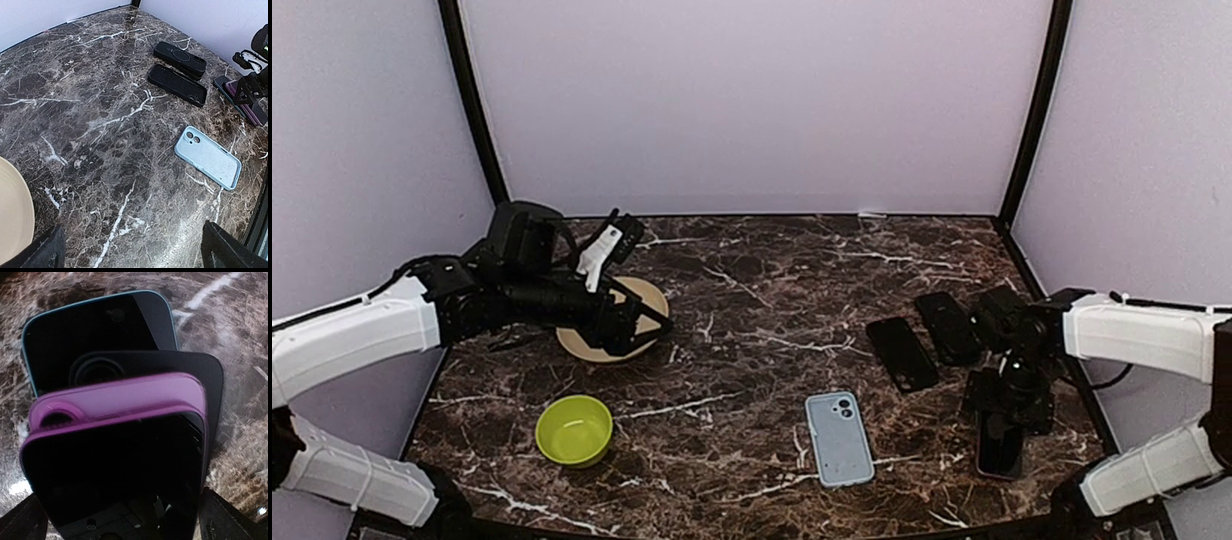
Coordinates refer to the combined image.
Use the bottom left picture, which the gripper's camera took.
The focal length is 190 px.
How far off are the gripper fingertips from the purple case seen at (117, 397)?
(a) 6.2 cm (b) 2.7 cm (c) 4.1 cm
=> a
